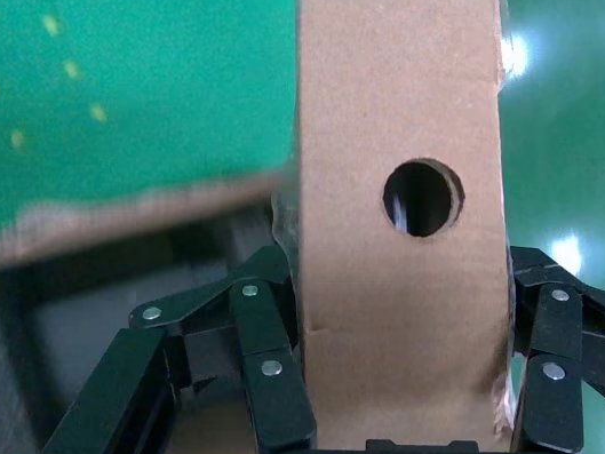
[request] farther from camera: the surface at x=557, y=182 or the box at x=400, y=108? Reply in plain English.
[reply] Between the surface at x=557, y=182 and the box at x=400, y=108, the more distant from the lens is the surface at x=557, y=182.
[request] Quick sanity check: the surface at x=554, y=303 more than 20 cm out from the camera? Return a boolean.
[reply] false
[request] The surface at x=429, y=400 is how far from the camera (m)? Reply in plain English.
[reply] The z-distance from the camera to the surface at x=429, y=400 is 0.111 m.
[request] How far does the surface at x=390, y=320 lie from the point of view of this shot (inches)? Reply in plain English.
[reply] From where the picture was taken, the surface at x=390, y=320 is about 4.4 in away.
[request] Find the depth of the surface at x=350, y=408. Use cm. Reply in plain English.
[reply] From where the picture was taken, the surface at x=350, y=408 is about 11.1 cm away.
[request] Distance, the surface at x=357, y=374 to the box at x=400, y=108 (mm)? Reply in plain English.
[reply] The real-world distance between the surface at x=357, y=374 and the box at x=400, y=108 is approximately 62 mm.
